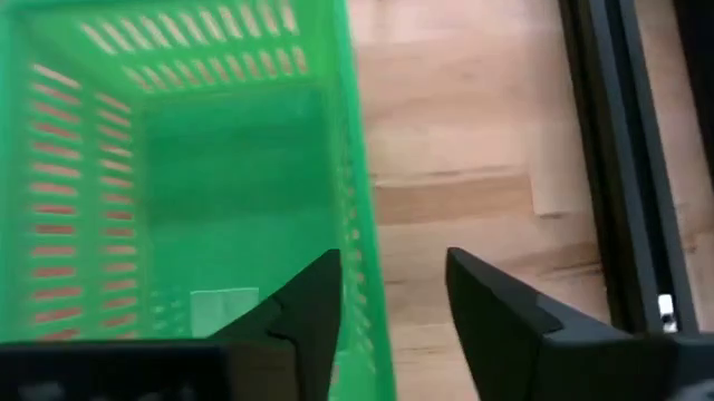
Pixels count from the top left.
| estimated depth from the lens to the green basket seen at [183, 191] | 0.162 m |
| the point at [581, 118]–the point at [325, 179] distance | 0.124 m |
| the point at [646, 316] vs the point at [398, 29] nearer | The point at [646, 316] |
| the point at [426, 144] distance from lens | 0.174 m |
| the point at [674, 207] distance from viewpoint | 0.156 m |
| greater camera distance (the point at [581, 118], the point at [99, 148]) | The point at [581, 118] |
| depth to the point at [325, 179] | 0.164 m |
